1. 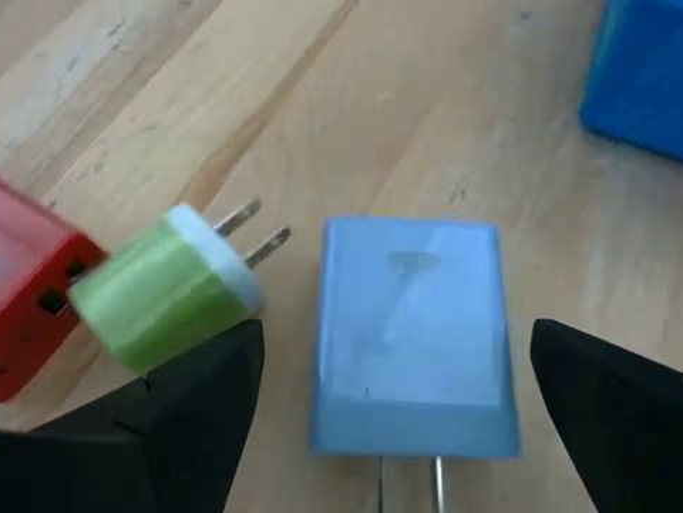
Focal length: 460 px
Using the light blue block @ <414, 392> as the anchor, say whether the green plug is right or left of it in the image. Left.
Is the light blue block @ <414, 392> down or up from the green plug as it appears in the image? Down.
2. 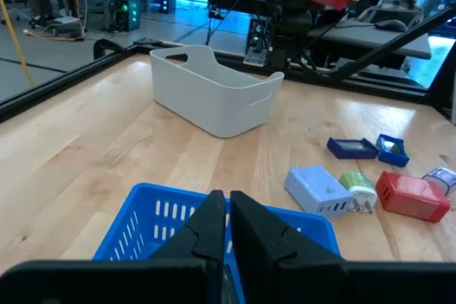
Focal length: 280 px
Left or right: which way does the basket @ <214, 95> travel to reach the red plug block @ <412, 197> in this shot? Right.
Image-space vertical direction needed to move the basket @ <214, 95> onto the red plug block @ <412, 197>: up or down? Down.
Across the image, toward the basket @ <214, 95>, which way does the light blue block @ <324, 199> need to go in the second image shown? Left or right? Left.
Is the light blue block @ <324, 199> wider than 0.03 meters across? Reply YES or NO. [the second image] YES.
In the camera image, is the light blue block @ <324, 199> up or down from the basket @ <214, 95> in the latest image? Down.
